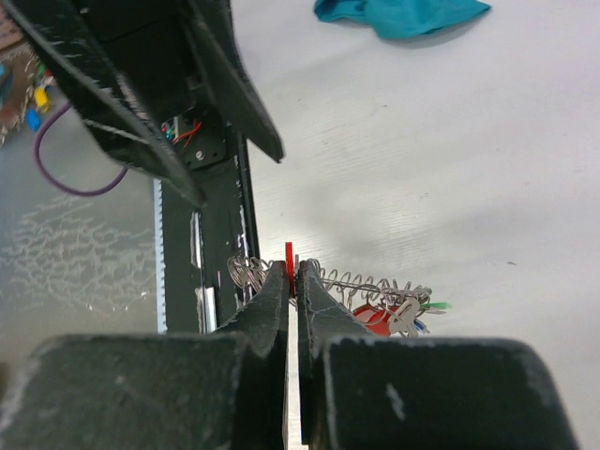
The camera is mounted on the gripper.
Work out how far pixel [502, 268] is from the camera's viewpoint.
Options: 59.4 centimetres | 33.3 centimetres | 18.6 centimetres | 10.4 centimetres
33.3 centimetres

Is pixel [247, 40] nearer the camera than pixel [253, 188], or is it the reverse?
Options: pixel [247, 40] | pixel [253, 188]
pixel [253, 188]

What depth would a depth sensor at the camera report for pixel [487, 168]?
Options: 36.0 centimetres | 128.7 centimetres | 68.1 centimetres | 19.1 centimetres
36.0 centimetres

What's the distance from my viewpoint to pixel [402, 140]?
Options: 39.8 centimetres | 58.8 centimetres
39.8 centimetres

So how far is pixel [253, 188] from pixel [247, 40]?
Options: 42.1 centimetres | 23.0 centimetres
23.0 centimetres

